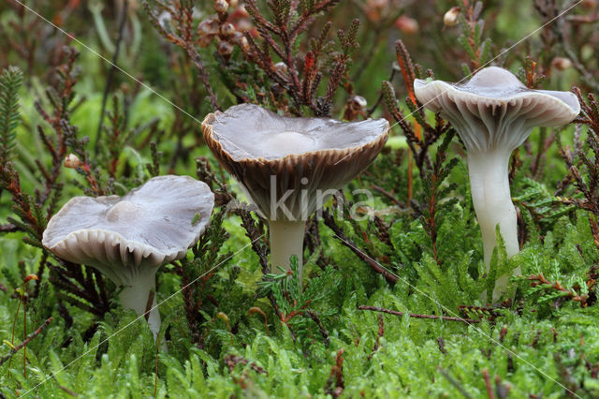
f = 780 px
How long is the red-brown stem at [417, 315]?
about 30 millimetres

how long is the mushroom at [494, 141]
about 57 millimetres

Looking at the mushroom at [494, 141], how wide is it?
about 38 millimetres

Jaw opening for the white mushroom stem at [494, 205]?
about 10 millimetres

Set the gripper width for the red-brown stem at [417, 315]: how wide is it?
about 1 millimetre

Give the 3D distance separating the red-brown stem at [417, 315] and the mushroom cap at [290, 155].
about 53 millimetres

